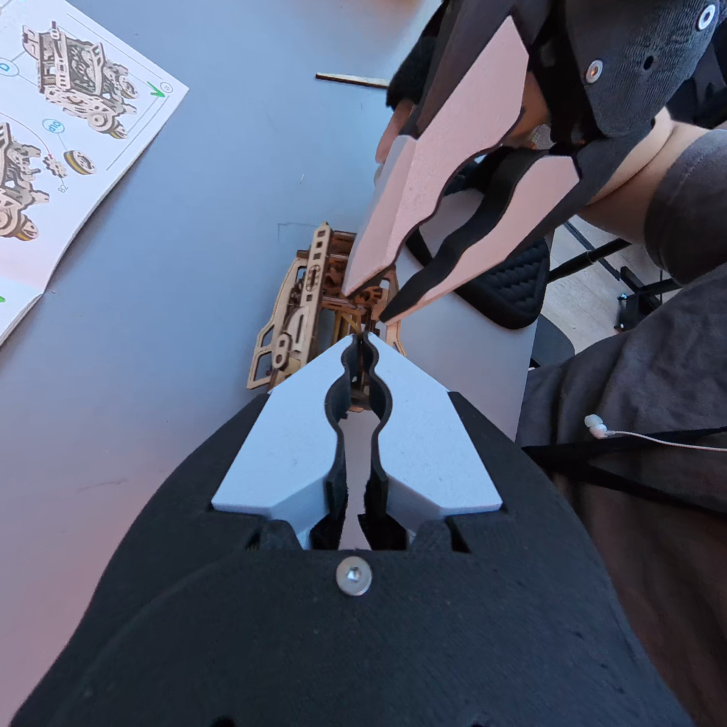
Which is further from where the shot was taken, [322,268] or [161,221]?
[161,221]

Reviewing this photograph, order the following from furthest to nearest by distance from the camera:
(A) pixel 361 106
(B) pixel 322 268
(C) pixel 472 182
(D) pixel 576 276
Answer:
1. (D) pixel 576 276
2. (A) pixel 361 106
3. (C) pixel 472 182
4. (B) pixel 322 268

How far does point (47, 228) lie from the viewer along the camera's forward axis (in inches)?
5.72

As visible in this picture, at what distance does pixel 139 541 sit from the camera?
59 millimetres

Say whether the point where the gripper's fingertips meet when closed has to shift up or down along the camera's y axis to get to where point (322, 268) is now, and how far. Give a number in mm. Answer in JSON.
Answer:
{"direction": "up", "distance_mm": 30}

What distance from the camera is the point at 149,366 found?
16.2 centimetres

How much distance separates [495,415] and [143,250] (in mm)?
289

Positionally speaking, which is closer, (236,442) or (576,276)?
(236,442)

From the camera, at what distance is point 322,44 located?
9.64 inches

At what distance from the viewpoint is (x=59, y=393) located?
0.14m

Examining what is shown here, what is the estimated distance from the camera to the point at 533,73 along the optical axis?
11.6cm

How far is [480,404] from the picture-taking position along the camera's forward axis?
0.898ft

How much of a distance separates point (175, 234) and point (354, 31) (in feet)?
0.82

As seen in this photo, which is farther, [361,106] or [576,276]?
[576,276]

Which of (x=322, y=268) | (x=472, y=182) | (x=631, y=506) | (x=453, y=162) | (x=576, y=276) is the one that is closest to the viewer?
(x=453, y=162)

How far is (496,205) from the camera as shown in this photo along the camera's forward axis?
0.13 meters

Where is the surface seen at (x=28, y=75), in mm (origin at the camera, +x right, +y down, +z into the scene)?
(-167, -144, 153)

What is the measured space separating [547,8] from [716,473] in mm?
277

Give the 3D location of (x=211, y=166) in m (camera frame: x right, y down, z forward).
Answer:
(-0.095, -0.123, 0.191)

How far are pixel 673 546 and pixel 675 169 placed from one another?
0.31 metres

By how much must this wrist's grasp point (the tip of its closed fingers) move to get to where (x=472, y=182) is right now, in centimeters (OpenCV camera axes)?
(6.1, -8.6, 1.6)

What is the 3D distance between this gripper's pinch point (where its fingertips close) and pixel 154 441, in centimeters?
12.1

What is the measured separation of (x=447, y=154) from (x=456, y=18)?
0.03m

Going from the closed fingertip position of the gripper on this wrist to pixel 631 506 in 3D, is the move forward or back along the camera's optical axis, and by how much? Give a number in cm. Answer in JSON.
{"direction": "forward", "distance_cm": 8.0}

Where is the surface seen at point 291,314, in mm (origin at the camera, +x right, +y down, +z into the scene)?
(-33, -23, 141)

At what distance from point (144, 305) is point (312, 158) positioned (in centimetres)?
15.8

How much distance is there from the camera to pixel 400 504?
0.229 ft
